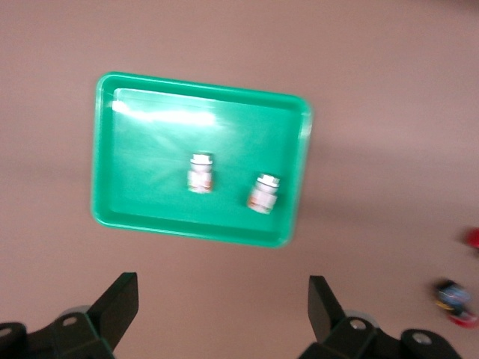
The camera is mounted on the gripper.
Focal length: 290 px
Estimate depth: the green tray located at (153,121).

About 47.7 cm

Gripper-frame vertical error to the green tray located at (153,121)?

13.5 cm up

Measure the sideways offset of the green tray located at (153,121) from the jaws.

13.5 cm left

